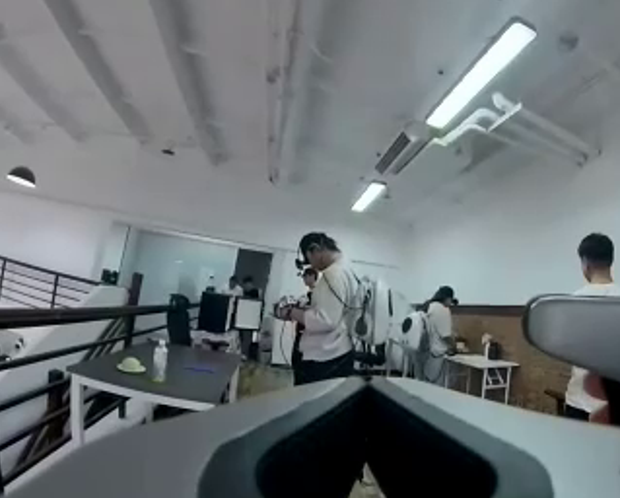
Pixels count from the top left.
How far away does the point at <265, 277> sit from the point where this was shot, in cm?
564.2cm
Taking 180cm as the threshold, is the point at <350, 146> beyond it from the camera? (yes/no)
Yes
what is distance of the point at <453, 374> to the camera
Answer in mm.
3645mm
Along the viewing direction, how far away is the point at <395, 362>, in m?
4.967m
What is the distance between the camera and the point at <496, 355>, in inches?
120.5in
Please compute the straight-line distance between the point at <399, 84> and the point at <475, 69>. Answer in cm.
114.6cm
